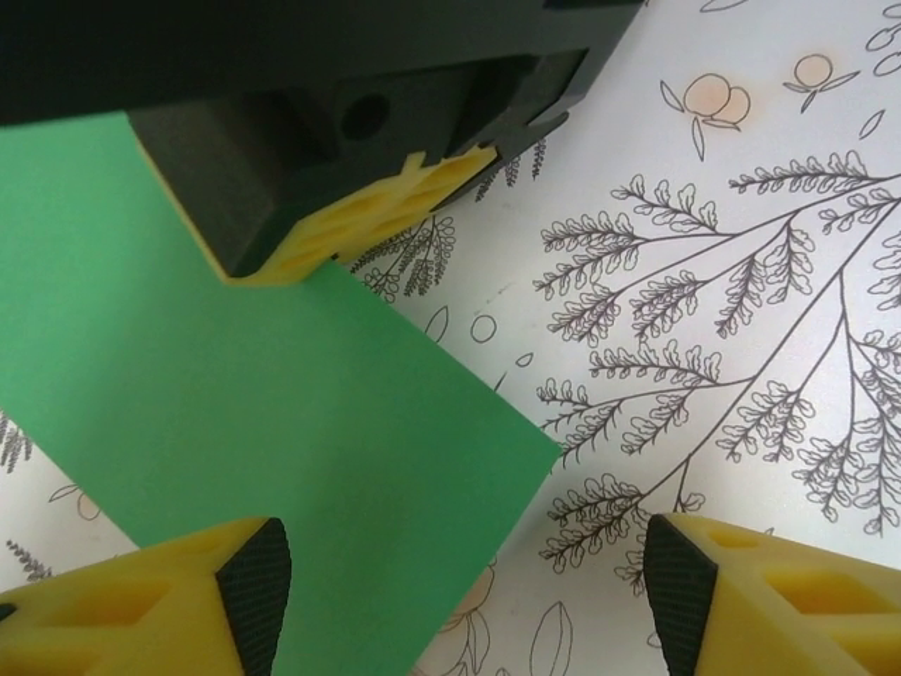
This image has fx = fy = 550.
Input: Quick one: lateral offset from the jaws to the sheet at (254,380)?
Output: Left by 0.049 metres.
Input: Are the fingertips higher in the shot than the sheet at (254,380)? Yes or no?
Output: No.
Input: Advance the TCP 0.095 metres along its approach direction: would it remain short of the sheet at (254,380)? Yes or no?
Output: No.
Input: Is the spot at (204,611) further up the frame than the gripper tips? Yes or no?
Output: No.
